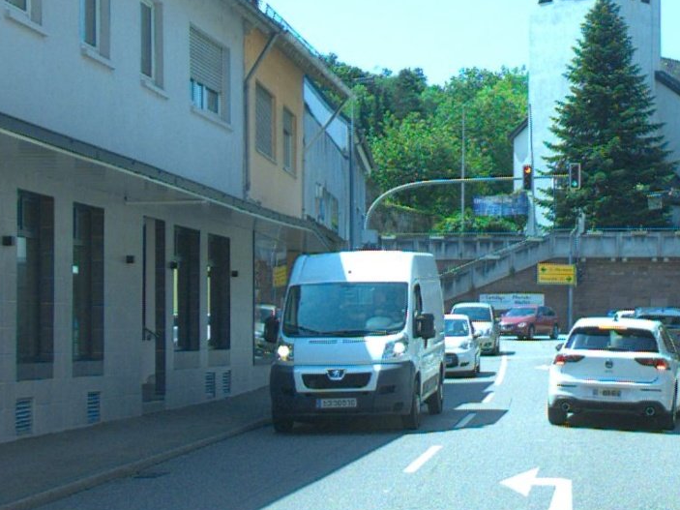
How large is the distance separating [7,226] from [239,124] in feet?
35.7

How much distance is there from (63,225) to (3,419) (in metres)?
2.98

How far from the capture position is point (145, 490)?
14.7 metres

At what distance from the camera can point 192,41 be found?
25.9 metres

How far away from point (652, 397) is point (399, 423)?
3987 millimetres

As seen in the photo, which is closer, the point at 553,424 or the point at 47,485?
the point at 47,485

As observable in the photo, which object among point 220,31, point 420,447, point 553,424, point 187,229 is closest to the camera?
point 420,447

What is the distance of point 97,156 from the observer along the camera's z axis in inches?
694

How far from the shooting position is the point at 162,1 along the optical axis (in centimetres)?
2440

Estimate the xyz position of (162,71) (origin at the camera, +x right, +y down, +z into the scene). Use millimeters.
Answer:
(-2744, -2712, 24552)

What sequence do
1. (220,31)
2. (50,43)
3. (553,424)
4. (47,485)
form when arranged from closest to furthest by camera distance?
(47,485) → (50,43) → (553,424) → (220,31)

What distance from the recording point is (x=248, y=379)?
2894 centimetres

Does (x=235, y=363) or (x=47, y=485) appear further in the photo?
(x=235, y=363)

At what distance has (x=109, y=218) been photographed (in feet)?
71.0

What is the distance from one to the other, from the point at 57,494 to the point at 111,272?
26.1ft

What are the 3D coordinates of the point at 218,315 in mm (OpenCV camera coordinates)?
(-2178, 1031, 27976)

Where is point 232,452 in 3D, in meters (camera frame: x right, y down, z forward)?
(-1.26, 2.22, 18.37)

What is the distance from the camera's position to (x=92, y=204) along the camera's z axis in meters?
20.9

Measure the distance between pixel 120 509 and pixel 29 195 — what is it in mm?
6887

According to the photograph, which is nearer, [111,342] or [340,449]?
[340,449]

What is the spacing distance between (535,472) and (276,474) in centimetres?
270

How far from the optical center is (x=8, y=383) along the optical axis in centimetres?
1821

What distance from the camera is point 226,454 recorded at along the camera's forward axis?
18328mm
